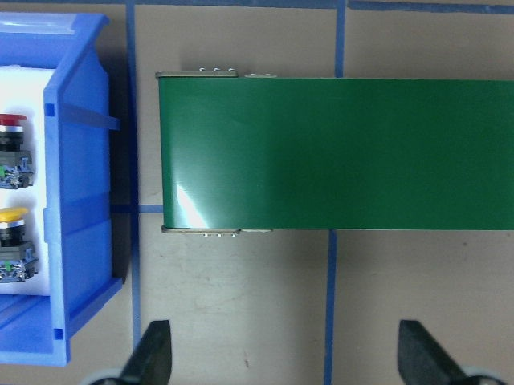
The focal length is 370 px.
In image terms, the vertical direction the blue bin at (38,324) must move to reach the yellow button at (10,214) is up.
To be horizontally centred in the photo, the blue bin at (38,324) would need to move right.
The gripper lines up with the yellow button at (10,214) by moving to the left.
